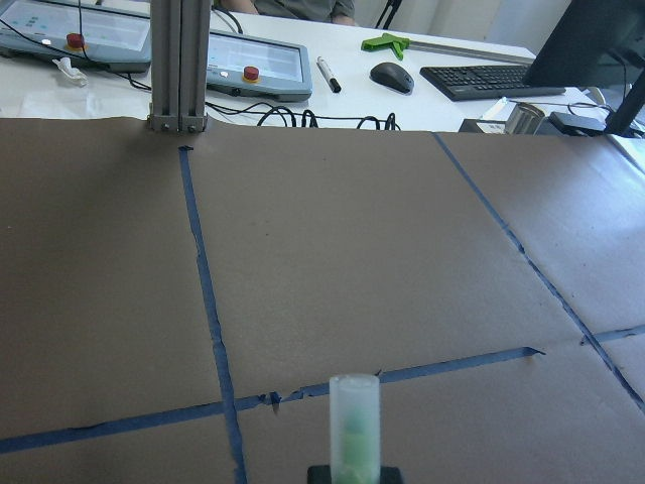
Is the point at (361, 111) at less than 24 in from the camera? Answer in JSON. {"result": false}
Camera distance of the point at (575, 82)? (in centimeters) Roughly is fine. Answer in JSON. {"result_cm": 98}
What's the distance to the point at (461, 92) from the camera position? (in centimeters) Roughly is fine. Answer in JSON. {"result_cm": 113}
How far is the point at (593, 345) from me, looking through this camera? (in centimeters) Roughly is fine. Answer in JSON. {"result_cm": 51}
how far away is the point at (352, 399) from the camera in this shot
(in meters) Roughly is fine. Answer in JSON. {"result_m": 0.15}
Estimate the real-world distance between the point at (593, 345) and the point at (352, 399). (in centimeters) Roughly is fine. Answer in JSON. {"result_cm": 46}
